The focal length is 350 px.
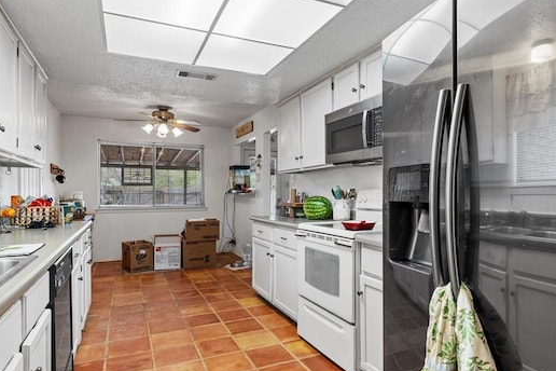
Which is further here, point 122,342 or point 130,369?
point 122,342

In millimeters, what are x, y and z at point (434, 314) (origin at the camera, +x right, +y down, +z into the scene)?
(476, 391, 1031)

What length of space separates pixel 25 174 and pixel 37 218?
114 cm

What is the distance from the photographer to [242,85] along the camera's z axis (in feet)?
12.0

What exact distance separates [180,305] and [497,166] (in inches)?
133

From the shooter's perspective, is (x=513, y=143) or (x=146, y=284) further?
(x=146, y=284)

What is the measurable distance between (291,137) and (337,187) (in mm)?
933

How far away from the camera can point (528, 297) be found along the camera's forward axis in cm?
82

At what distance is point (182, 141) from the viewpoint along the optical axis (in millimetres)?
6182

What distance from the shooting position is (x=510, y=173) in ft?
2.80

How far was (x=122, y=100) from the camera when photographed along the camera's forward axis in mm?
4518

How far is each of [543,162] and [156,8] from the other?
2.18 m

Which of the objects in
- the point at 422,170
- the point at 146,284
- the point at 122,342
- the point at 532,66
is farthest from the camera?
the point at 146,284

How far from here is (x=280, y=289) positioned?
3269 millimetres

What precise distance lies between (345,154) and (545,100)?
2.01 metres

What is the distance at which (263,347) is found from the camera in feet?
8.56

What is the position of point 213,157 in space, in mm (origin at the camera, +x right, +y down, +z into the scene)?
(-1160, -497, 6382)

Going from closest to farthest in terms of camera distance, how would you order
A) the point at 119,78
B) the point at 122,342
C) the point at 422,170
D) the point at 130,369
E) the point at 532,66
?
the point at 532,66, the point at 422,170, the point at 130,369, the point at 122,342, the point at 119,78

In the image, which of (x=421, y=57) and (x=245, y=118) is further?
(x=245, y=118)

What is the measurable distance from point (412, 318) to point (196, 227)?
441 cm

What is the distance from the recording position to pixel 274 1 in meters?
2.07

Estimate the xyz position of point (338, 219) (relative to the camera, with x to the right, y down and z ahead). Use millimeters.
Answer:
(560, 312, 3159)

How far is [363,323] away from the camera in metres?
2.06
